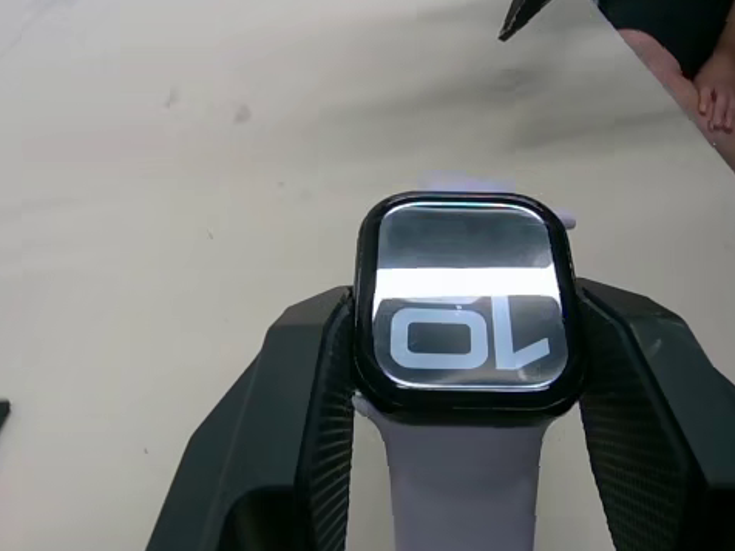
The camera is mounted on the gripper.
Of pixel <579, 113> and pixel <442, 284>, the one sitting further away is pixel <579, 113>.
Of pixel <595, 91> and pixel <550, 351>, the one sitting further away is pixel <595, 91>.
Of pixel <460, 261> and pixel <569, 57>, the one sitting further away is pixel <569, 57>.
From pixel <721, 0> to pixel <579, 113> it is 80.7 centimeters.
